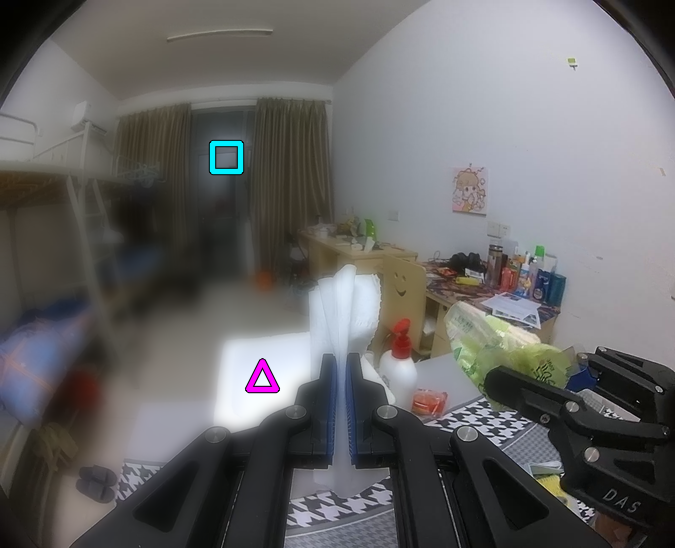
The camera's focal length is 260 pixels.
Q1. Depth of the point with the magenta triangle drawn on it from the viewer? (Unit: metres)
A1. 0.35

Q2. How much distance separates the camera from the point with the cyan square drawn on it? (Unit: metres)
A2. 3.12

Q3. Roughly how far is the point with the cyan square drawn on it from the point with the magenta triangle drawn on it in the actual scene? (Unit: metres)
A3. 3.78

